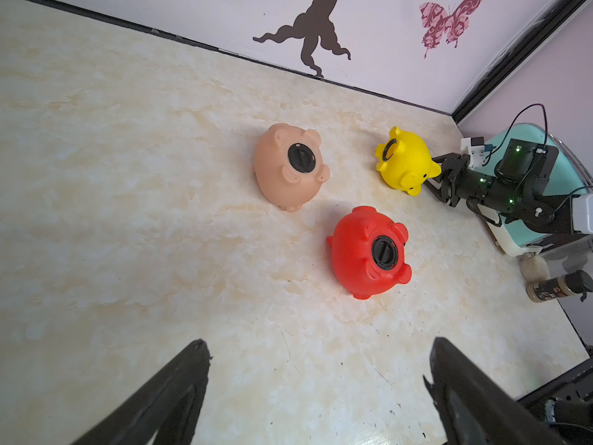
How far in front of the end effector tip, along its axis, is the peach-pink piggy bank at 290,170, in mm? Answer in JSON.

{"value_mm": 259}

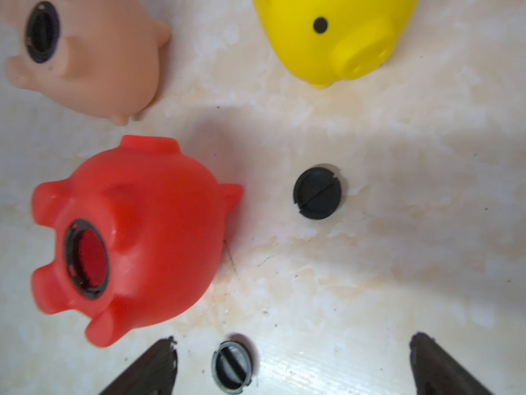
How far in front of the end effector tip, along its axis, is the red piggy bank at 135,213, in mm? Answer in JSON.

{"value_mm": 65}

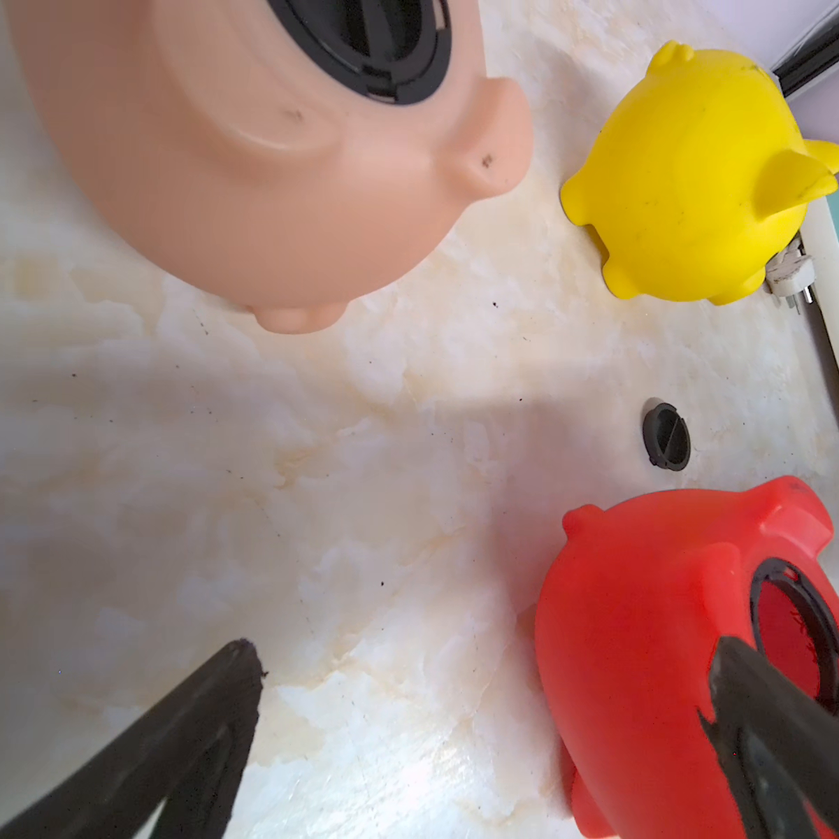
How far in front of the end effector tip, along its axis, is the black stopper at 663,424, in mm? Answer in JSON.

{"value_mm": 176}

